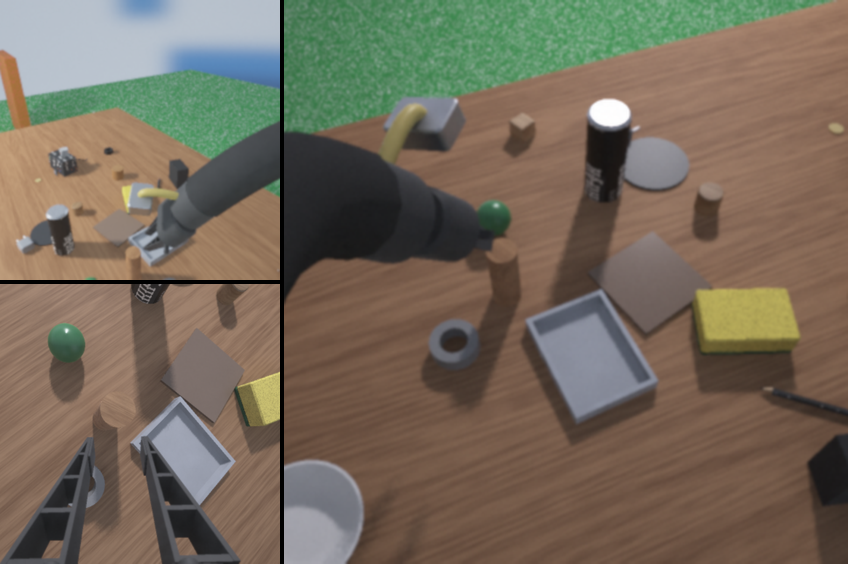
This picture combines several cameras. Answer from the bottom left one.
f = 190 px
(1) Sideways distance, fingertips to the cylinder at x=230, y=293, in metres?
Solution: 0.181 metres to the right or so.
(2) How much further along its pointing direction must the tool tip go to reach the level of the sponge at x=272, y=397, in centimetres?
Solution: 16.5 centimetres.
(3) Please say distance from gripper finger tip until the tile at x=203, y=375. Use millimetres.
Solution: 235 millimetres.
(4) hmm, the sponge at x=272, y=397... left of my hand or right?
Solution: Easy: right.
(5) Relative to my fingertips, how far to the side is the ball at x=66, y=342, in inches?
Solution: 2.2 inches to the left, approximately.
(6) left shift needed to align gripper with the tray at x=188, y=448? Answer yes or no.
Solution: no
